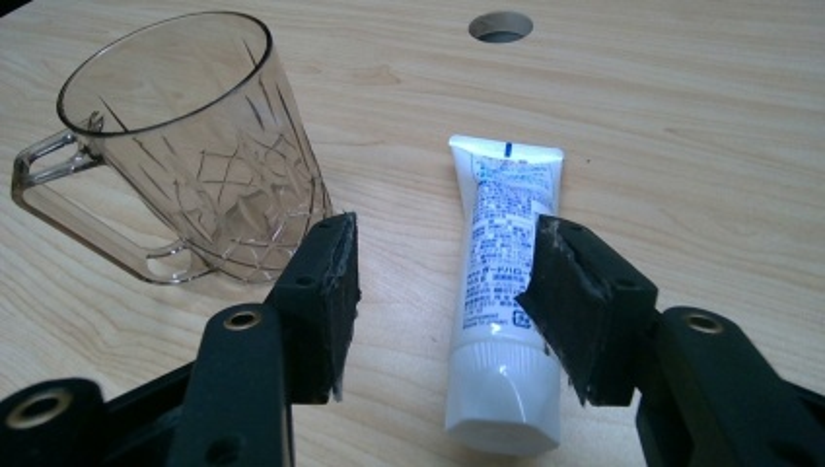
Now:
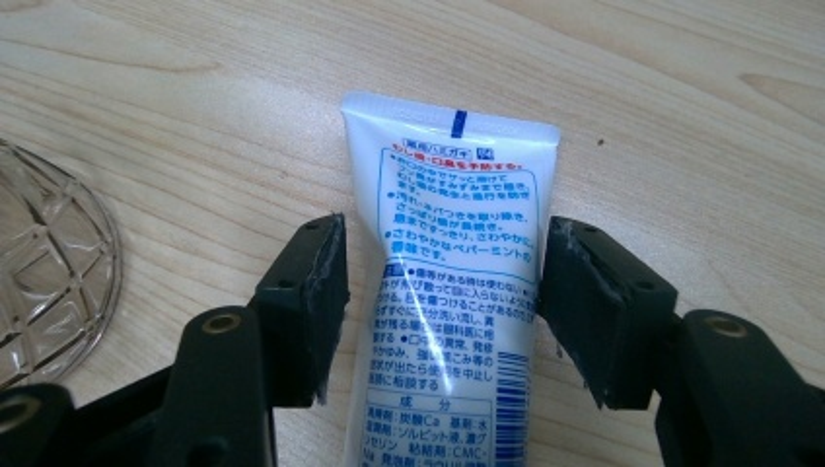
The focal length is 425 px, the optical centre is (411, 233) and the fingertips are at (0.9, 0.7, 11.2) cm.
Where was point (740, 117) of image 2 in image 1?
[667, 146]
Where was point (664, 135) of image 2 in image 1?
[624, 156]
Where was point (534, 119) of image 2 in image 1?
[549, 146]
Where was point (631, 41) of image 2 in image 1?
[600, 119]
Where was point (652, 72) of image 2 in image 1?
[614, 131]
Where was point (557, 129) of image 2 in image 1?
[562, 150]
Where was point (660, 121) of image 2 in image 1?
[622, 150]
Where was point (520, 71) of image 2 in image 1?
[539, 134]
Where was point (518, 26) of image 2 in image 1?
[537, 116]
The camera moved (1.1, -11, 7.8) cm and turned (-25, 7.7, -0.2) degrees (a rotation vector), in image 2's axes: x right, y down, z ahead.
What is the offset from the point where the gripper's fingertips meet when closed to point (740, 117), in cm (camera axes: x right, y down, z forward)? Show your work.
Match in image 1: (667, 146)
Lens distortion: small
Corrected for the turn = (667, 146) rotated by (25, -7.7, 0.2) degrees = (638, -64)
Parallax in y = -64 − 117 = -181 px
Pixels from centre = -64 − 233 = -297 px
Depth = (focal length × move down − pixels from centre × move ahead) / parallax = (425 × (-11) − (-297) × 7.8) / (-181) = (-4675 − (-2316.6)) / (-181) = -2358.4 / (-181) = 13.0 cm
Right of the camera = (x − centre x) × depth / focal length = (740 − 411) × 13.0 / 425 = 10.1 cm
Down from the camera = (y − centre y) × depth / focal length = (117 − 233) × 13.0 / 425 = -3.5 cm
Offset = (right, down, depth) − fingertips = (10.1, -3.5, 13.0) − (0.9, 0.7, 11.2) = (9.2, -4.2, 1.8) cm
Between the fingers? no
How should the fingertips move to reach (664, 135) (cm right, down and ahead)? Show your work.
Match in image 1: (624, 156)
Lens distortion: small
Corrected for the turn = (624, 156) rotated by (25, -7.7, 0.2) degrees = (590, -54)
Parallax in y = -54 − 135 = -189 px
Pixels from centre = -54 − 233 = -287 px
Depth = (focal length × move down − pixels from centre × move ahead) / parallax = (425 × (-11) − (-287) × 7.8) / (-189) = (-4675 − (-2238.6)) / (-189) = -2436.4 / (-189) = 12.9 cm
Right of the camera = (x − centre x) × depth / focal length = (664 − 411) × 12.9 / 425 = 7.7 cm
Down from the camera = (y − centre y) × depth / focal length = (135 − 233) × 12.9 / 425 = -3.0 cm
Offset = (right, down, depth) − fingertips = (7.7, -3.0, 12.9) − (0.9, 0.7, 11.2) = (6.8, -3.7, 1.7) cm
Between the fingers? no
